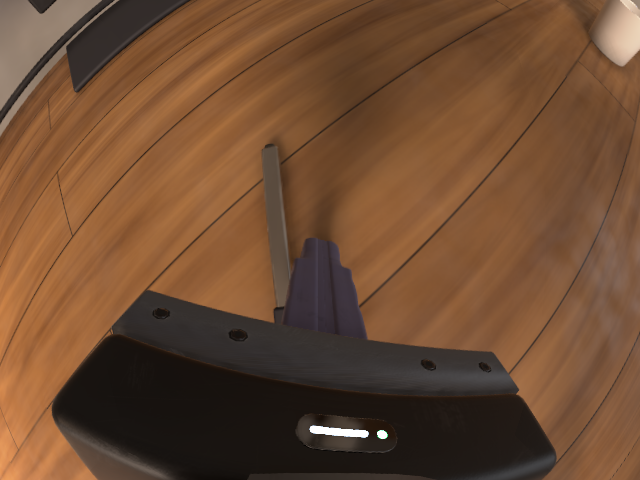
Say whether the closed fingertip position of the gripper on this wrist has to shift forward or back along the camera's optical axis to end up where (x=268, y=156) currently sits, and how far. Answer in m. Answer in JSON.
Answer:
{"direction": "forward", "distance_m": 0.028}

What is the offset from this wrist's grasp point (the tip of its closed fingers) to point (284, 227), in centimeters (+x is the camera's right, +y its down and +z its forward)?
(-2.3, -1.9, 1.4)

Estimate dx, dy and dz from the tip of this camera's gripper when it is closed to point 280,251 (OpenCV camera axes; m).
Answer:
(-0.026, -0.003, 0.009)

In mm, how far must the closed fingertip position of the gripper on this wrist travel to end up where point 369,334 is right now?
63

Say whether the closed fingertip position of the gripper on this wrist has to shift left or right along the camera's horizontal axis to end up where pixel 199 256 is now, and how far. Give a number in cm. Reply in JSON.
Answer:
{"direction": "left", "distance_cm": 9.2}

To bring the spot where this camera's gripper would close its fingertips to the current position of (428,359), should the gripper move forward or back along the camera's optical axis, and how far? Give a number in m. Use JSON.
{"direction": "back", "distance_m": 0.114}

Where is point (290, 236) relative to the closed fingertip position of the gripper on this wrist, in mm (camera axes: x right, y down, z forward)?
(-20, -13, 22)

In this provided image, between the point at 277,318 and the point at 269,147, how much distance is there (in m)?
0.129

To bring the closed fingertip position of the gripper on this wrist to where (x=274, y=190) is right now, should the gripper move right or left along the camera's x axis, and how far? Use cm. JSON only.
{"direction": "left", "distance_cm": 3.2}

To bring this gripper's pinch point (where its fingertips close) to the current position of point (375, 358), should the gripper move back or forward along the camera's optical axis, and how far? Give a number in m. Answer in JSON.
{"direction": "back", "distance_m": 0.117}

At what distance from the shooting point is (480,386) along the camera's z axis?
0.063 m

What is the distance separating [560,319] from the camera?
16.9cm

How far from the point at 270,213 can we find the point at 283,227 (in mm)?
14

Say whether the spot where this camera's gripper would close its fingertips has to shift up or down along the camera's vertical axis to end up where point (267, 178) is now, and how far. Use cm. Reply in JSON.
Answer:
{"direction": "up", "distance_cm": 5.6}

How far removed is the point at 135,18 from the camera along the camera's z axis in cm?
31.5

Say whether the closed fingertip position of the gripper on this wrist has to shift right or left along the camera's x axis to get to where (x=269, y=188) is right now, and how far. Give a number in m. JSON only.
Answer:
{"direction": "left", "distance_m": 0.036}

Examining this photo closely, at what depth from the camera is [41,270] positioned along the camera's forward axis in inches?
9.04

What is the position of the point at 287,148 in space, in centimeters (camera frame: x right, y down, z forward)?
(-2.6, -7.4, 22.5)

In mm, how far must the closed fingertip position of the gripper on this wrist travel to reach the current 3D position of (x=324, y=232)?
26
